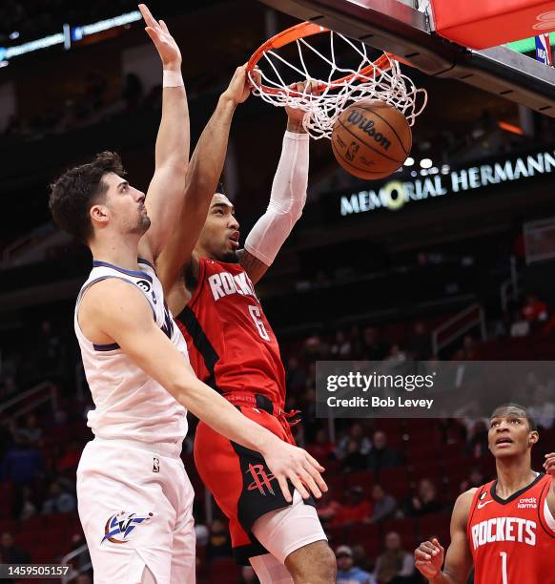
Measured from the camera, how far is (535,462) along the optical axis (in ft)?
36.0

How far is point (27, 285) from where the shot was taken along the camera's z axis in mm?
21859

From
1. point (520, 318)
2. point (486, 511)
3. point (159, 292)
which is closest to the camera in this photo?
point (159, 292)

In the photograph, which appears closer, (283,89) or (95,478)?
(95,478)

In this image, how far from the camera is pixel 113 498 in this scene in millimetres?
3408

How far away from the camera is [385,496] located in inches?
454

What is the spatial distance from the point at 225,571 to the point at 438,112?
14.1 m

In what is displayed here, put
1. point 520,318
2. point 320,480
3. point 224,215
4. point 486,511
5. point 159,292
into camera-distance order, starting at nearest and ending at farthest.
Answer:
point 320,480 < point 159,292 < point 224,215 < point 486,511 < point 520,318

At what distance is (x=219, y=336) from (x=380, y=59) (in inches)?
61.8

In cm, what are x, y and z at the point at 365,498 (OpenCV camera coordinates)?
(98, 229, 1180)

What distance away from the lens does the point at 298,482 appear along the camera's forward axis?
9.85ft

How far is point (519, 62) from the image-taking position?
15.5 ft

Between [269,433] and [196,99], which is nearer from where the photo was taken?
[269,433]

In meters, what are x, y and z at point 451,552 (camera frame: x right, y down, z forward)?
(0.93, 1.39, 5.71)

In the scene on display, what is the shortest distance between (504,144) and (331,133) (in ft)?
43.5

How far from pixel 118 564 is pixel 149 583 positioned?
114 millimetres

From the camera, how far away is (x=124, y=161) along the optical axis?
2503 cm

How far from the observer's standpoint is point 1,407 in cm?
1892

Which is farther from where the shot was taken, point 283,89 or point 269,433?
point 283,89

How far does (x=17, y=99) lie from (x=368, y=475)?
17.9 meters

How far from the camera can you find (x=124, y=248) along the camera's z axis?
12.1 feet

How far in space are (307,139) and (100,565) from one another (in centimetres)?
232

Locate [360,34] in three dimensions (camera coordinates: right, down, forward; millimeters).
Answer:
(317, -975, 4043)
